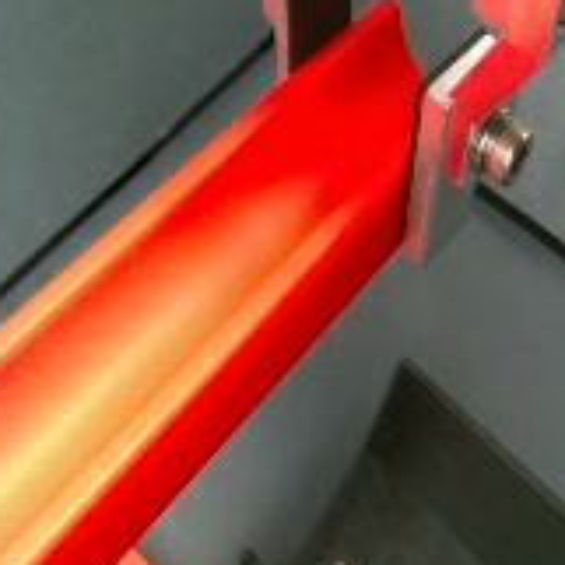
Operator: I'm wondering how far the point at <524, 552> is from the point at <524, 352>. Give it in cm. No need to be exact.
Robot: around 9 cm
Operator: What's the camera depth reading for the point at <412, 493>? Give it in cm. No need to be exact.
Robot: around 26 cm
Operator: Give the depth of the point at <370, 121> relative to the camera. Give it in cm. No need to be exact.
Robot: around 14 cm
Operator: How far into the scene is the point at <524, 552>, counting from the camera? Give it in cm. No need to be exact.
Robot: around 23 cm
